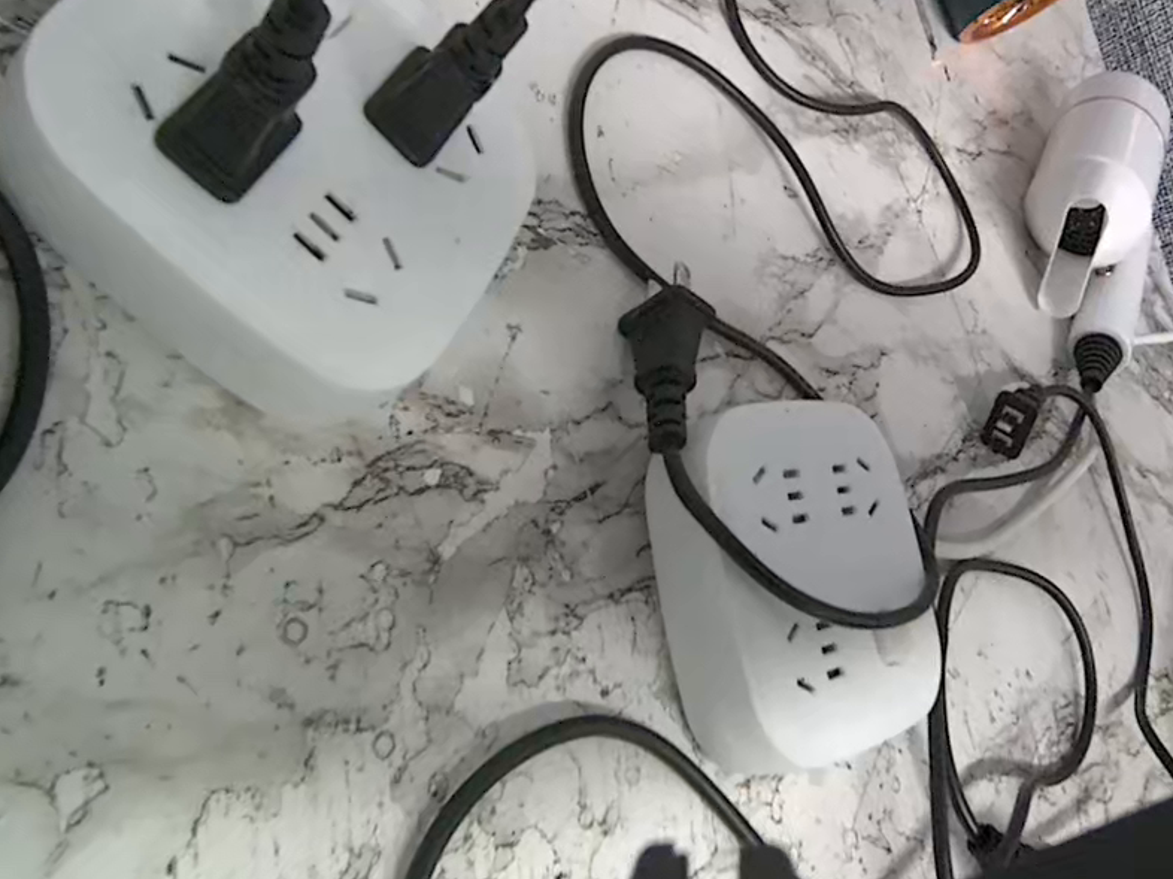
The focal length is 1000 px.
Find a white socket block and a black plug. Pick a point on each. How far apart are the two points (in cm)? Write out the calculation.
White socket block: at (314, 287), depth: about 20.2 cm
Black plug: at (233, 126), depth: about 18.5 cm
Gap across the image: about 2.9 cm
Depth gap = 20.2 - 18.5 = 1.7 cm
Total distance = sqrt(gap across the image^2 + depth gap^2) = sqrt(2.9^2 + 1.7^2) = 3.4 cm
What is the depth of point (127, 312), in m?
0.20
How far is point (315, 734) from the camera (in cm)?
20.4
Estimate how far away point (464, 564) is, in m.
0.24
